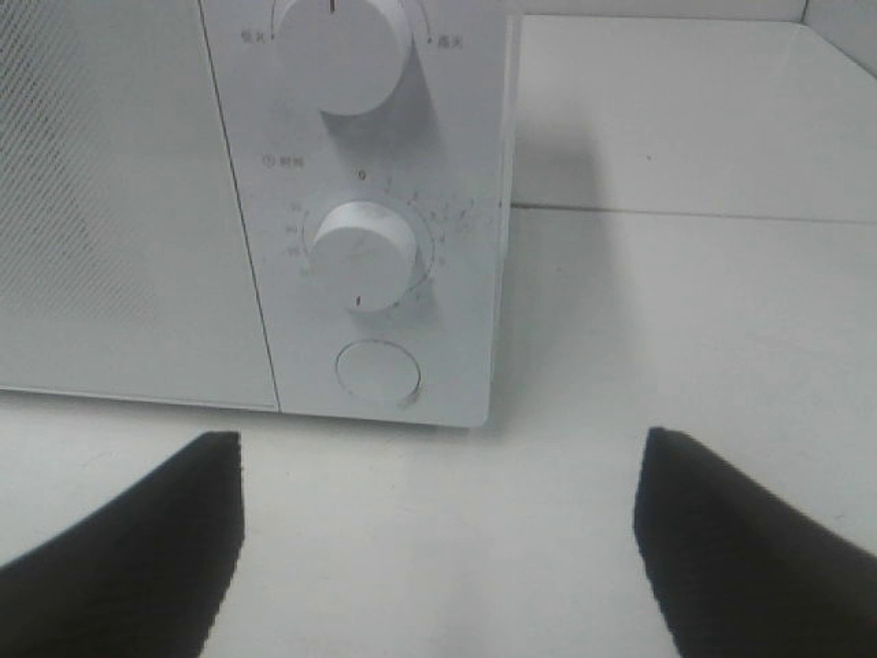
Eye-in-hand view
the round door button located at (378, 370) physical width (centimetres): 3.6
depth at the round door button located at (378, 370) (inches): 11.3
